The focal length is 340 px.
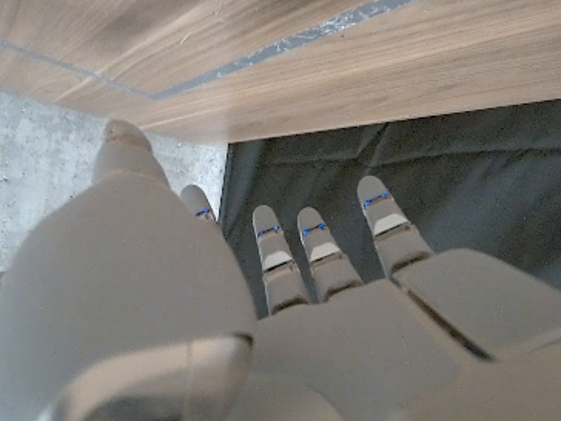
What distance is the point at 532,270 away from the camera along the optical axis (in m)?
0.43

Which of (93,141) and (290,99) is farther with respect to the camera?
(93,141)

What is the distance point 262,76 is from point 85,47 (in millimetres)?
200

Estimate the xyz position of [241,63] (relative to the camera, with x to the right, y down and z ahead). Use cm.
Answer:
(-4.6, -14.9, 38.6)

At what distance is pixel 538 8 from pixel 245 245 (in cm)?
60.3

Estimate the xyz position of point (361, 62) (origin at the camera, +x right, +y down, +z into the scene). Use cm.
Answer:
(8.0, -13.7, 36.3)

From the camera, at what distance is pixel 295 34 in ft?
1.05

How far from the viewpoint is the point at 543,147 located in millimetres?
430

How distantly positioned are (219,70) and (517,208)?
0.39 metres

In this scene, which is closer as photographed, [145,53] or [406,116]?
[145,53]

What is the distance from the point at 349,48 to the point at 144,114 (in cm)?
42.1

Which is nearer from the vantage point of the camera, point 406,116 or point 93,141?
point 406,116

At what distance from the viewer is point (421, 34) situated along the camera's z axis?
309mm

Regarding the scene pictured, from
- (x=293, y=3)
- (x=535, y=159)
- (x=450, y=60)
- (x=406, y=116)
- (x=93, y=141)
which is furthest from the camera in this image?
(x=93, y=141)

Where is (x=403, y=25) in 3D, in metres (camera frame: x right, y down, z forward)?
(0.098, -0.138, 0.297)

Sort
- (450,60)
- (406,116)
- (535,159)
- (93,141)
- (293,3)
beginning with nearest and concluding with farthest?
(293,3) → (450,60) → (535,159) → (406,116) → (93,141)

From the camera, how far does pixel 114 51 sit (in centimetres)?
37.7

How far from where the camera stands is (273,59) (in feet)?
1.21

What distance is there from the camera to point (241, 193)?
79.6 centimetres

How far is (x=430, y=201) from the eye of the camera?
1.662ft

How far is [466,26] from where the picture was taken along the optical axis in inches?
11.56

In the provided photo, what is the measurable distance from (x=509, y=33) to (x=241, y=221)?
0.58m

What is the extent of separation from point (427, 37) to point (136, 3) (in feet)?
0.82
